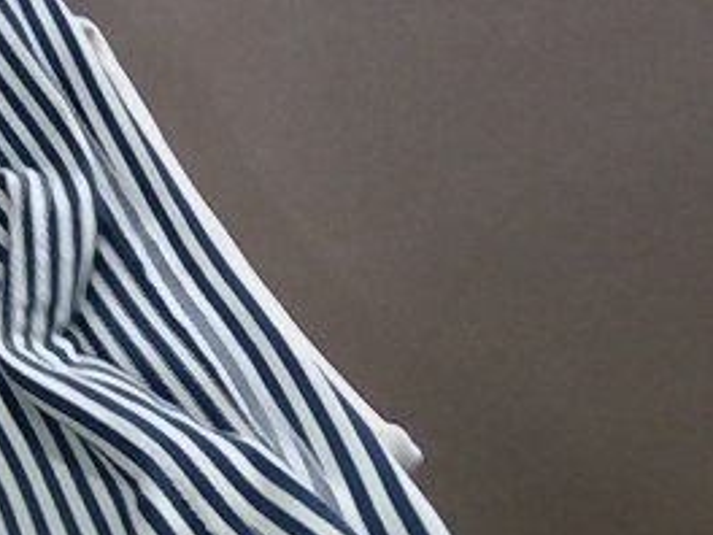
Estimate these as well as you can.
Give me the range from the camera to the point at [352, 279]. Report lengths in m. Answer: 0.334m
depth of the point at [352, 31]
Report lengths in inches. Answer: 14.1in
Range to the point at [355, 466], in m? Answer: 0.312m
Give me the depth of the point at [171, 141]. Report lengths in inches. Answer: 13.5in
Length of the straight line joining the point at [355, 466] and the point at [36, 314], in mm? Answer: 96mm
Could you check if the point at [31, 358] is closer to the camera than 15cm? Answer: no
